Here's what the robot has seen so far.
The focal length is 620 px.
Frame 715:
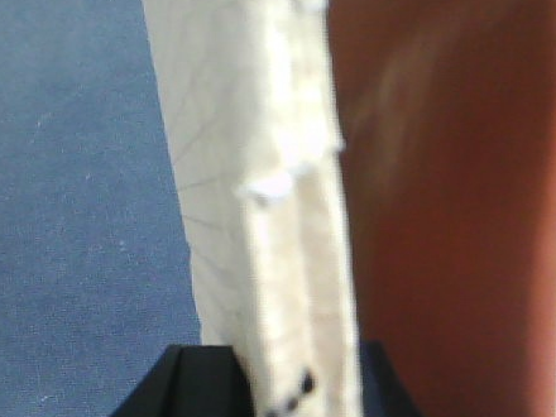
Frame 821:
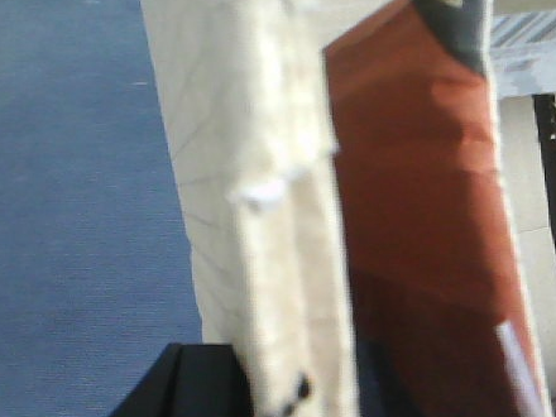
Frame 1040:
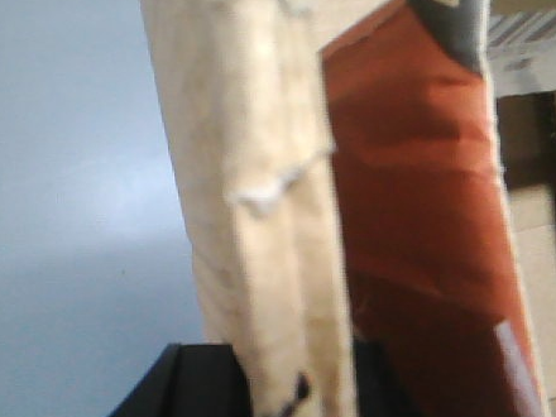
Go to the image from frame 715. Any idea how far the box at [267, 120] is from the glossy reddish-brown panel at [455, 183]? ~69mm.
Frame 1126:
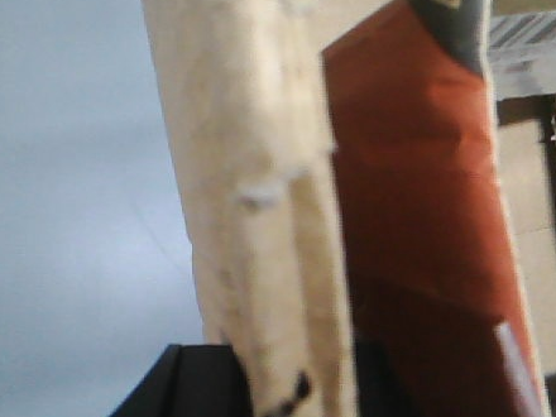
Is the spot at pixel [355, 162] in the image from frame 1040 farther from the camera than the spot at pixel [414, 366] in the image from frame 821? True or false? True.
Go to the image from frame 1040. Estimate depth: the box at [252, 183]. ~82mm.
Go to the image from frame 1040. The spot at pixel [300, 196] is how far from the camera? ~84mm.
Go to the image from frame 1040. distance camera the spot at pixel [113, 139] ~1075mm.
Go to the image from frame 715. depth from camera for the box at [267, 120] ~73mm.
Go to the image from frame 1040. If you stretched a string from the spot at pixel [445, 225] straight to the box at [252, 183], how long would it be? ~68mm.
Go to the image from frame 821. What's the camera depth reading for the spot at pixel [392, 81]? ~134mm.
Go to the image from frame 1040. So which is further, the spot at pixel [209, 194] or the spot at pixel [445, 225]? The spot at pixel [445, 225].
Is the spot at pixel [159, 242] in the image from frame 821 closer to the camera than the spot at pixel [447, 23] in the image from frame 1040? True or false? False.
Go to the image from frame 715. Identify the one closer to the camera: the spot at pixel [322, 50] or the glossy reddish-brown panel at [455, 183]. The spot at pixel [322, 50].
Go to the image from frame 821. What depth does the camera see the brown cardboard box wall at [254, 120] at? ~70mm.
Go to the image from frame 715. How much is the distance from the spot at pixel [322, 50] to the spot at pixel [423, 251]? ~83mm.
